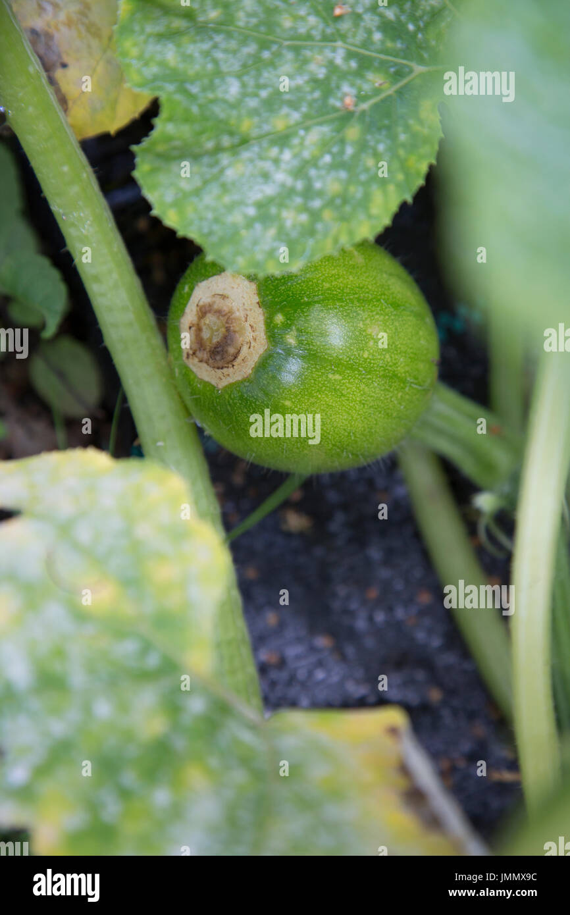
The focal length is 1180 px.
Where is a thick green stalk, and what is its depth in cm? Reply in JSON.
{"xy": [457, 565], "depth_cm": 59.3}
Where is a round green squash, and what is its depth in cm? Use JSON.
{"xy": [305, 359], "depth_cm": 44.9}
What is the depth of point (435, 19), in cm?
42.3
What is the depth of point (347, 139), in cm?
42.2
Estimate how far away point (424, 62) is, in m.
0.423
